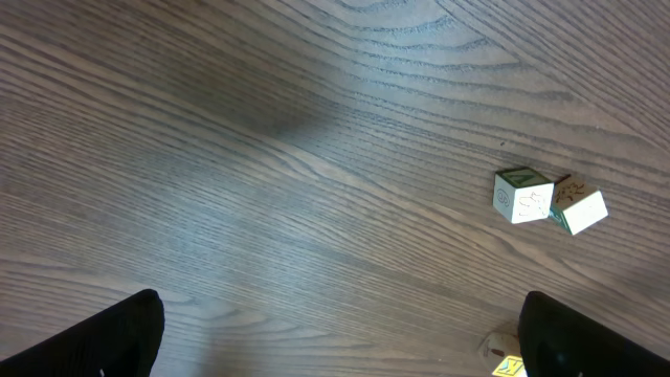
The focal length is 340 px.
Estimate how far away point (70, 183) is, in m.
0.235
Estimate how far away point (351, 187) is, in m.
0.262
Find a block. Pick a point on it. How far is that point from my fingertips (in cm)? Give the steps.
Where the fingertips would meet: at (333, 309), depth: about 9.5 cm
Block: at (525, 189), depth: about 24.5 cm
Forward = object depth - fingertip depth = 24.5 - 9.5 = 15.0 cm
Right of the fingertips: about 13.7 cm
Down from the fingertips: about -3.4 cm
Distance = sqrt(forward^2 + right^2 + down^2) = sqrt(15.0^2 + 13.7^2 + (-3.4)^2) = 20.6 cm
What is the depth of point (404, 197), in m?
0.271
